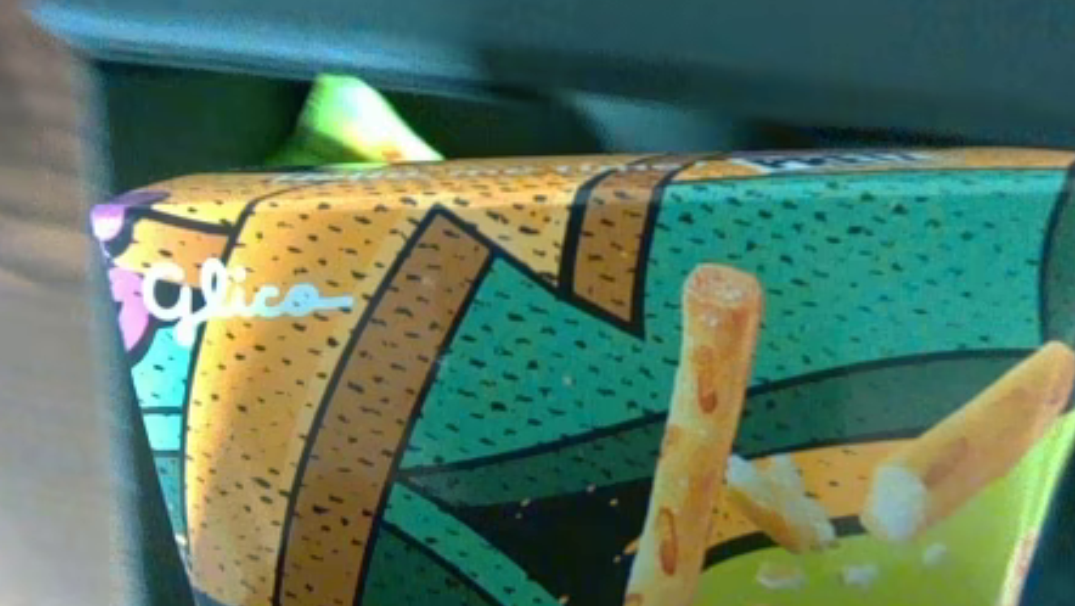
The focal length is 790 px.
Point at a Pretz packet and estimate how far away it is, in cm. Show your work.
Location: (611, 419)
Edges: (154, 457), (1066, 457)
Apparent span = 1066 - 154 = 912 px
Physical span ≈ 7.3 cm
Depth = focal length × physical span / apparent span = 790 × 7.3 / 912 = 6.3 cm
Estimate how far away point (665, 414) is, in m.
0.060
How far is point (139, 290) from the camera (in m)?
0.062
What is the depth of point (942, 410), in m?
0.060
